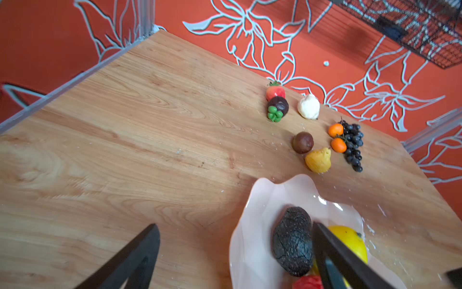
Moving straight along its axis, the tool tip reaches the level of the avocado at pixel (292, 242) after seventy-two millimetres.
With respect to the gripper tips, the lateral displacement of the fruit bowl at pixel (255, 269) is twenty-nine millimetres right.
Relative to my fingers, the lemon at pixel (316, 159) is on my right.
